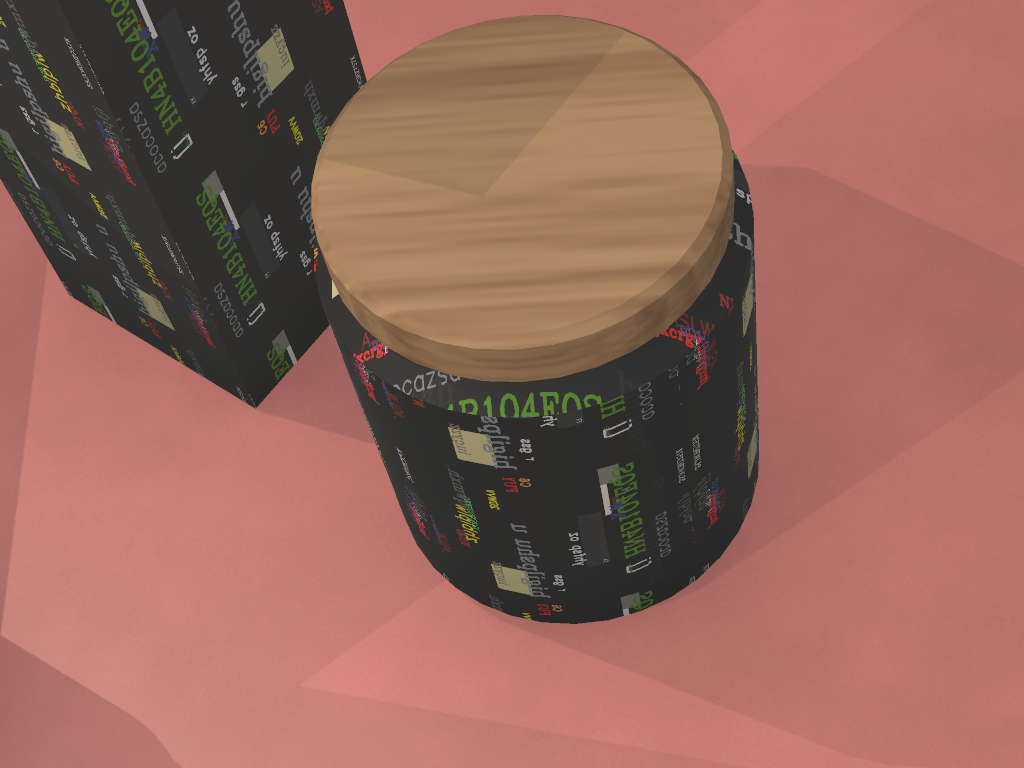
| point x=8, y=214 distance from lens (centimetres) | 50.7 |
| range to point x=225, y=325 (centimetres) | 43.0 |
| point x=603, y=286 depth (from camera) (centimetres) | 32.1 |
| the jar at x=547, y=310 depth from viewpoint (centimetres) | 31.9 |
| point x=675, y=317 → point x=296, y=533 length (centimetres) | 14.7 |
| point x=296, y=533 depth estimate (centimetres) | 43.9 |
